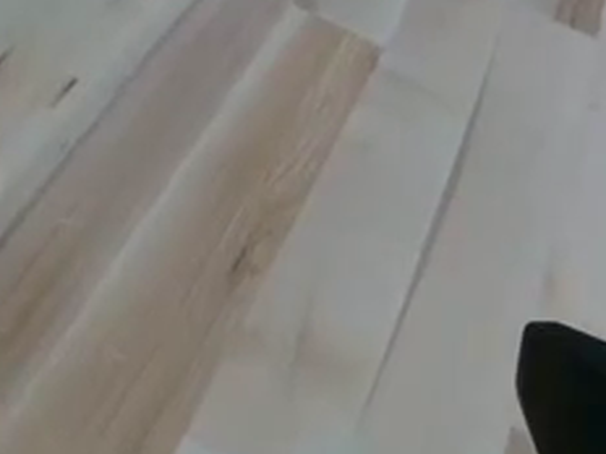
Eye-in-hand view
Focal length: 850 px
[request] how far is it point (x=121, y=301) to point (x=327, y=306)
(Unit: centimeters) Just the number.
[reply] 6.7
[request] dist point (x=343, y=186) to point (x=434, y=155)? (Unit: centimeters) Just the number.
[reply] 4.7
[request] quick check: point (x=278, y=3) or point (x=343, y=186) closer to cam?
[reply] point (x=343, y=186)
